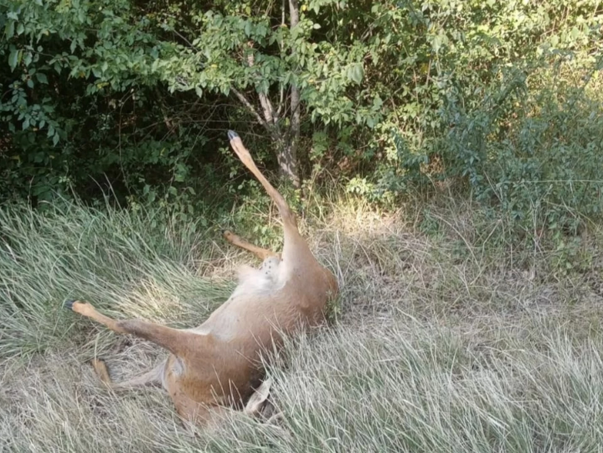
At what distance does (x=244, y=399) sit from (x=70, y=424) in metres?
0.85

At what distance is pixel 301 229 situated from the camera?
17.4 ft

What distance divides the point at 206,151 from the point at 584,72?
353cm

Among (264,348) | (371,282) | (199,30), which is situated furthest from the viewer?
(199,30)

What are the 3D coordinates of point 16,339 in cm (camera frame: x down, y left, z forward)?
(73, 186, 418)

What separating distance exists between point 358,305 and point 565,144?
1.98 m

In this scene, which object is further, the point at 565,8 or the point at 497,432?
the point at 565,8

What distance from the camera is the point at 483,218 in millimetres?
4718

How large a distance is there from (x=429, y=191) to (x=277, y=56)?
1620mm

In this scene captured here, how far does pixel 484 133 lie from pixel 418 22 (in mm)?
960

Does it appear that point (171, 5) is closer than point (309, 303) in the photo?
No

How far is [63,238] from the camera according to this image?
482cm

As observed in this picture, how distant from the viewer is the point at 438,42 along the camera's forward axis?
176 inches

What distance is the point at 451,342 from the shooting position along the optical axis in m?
3.41

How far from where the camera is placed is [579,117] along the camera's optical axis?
16.2ft

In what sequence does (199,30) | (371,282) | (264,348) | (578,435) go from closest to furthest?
(578,435) → (264,348) → (371,282) → (199,30)

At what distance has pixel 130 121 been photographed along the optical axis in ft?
20.3

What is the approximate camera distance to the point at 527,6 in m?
5.55

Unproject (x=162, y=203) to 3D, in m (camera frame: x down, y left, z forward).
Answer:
(-0.19, 1.15, 5.33)

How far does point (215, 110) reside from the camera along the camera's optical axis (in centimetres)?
617

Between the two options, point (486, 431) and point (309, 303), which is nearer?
point (486, 431)

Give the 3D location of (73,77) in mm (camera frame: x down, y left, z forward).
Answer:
(-1262, 1937, 5450)

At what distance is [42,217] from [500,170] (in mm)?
3520
